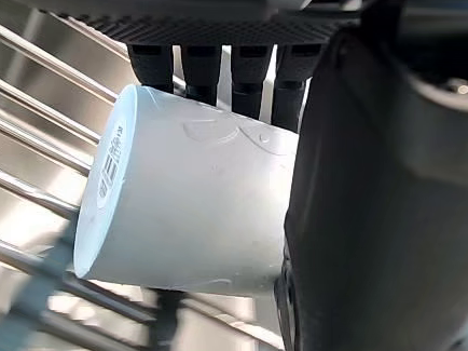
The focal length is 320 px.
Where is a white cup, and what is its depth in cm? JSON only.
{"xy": [184, 203], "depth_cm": 8.4}
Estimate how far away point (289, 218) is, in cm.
6.9
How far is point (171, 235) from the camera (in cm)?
8.4
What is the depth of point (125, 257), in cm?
8.4
